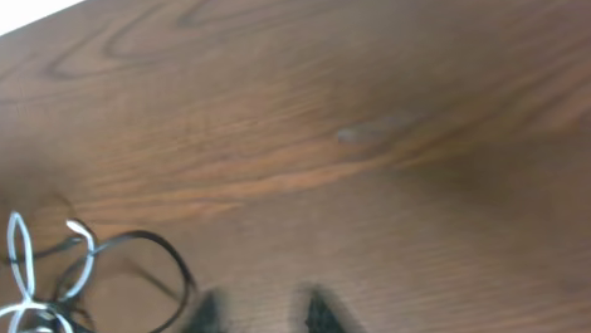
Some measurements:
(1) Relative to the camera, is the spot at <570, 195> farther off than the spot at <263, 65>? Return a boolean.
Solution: false
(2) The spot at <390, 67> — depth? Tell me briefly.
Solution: In camera coordinates, the spot at <390, 67> has a depth of 40.5 cm.
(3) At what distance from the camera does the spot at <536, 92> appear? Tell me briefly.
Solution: The spot at <536, 92> has a depth from the camera of 36.6 cm.
